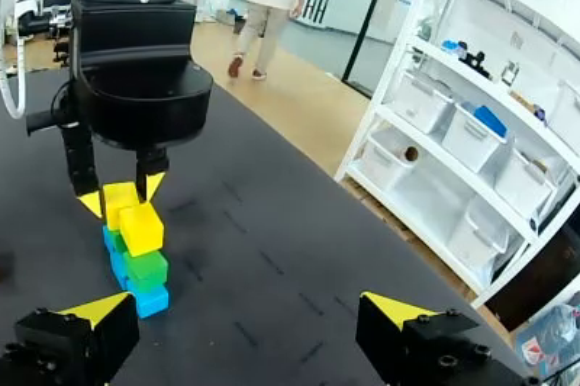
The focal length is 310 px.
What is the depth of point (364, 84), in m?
3.22
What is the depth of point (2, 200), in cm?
29.7
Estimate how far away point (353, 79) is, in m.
3.30
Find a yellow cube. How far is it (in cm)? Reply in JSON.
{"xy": [141, 225], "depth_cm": 23.6}
